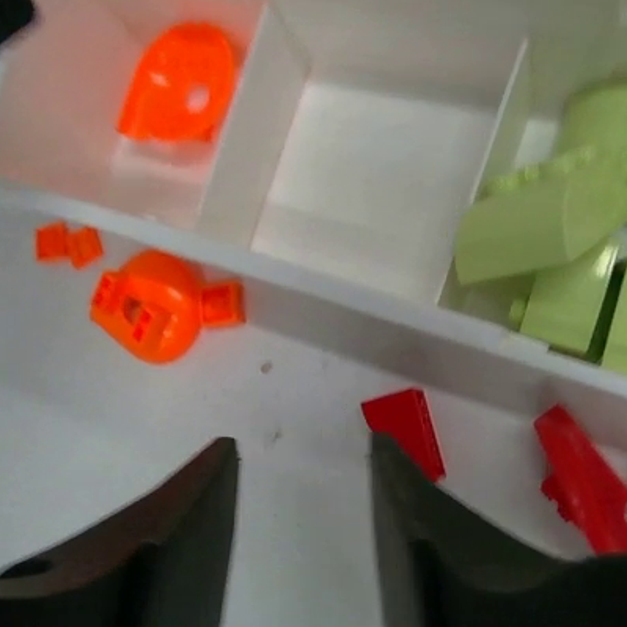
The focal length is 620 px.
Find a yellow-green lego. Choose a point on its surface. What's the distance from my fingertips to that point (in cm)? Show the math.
Where the fingertips would meet: at (303, 448), depth ≈ 14.9 cm
Yellow-green lego: at (544, 214), depth ≈ 15.2 cm
Forward = object depth − fingertip depth = 15.2 − 14.9 = 0.3 cm
Right of the fingertips ≈ 5.9 cm
Down from the fingertips ≈ -5.7 cm
Total distance = √(forward² + right² + down²) = √(0.3² + 5.9² + (-5.7)²) = 8.2 cm
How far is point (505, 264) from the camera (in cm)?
15.8
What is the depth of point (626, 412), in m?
0.195
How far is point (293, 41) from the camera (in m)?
0.221
